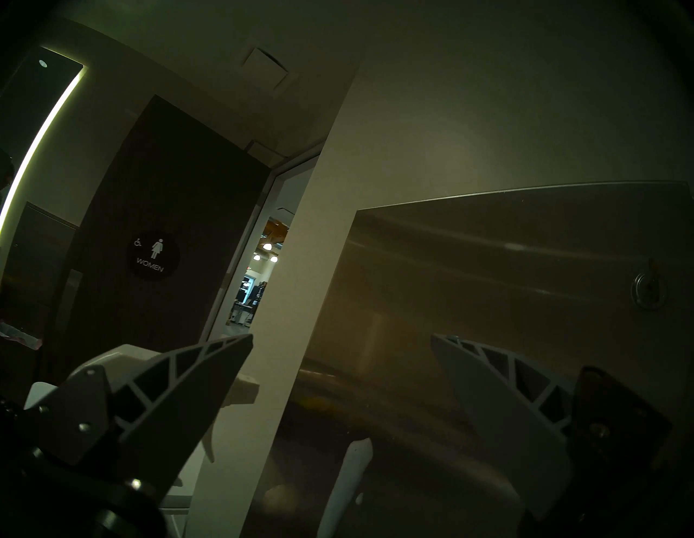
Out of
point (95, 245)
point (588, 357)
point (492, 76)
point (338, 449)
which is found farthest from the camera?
point (95, 245)

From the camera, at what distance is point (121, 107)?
135.8cm

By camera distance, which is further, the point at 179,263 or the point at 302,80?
the point at 179,263

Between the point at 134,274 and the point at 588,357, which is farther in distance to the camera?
the point at 134,274

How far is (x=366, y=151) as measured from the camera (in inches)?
18.76

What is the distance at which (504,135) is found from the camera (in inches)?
10.65

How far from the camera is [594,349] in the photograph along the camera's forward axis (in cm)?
11.5

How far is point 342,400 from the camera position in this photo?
8.98 inches

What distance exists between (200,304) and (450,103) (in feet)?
5.837

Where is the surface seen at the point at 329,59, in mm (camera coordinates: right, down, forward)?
(-68, -1060, 1229)

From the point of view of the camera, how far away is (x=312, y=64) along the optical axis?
50.69 inches

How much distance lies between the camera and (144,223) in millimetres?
1411

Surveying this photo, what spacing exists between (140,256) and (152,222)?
0.680 feet

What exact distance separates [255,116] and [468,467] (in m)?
2.107

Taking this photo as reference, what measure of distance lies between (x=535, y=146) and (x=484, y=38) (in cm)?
27.4

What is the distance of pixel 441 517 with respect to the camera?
0.433ft

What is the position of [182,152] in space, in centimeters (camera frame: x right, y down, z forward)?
(-98.8, -70.6, 150.8)

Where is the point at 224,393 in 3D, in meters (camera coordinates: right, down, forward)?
(-0.042, 0.045, 0.088)

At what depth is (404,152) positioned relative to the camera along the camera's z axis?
392 mm

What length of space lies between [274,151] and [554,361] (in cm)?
188.9

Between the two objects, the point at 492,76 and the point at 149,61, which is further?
the point at 149,61

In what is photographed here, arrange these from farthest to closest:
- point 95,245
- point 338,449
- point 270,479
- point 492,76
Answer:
point 95,245 > point 492,76 > point 270,479 > point 338,449

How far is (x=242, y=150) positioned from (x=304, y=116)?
495 mm
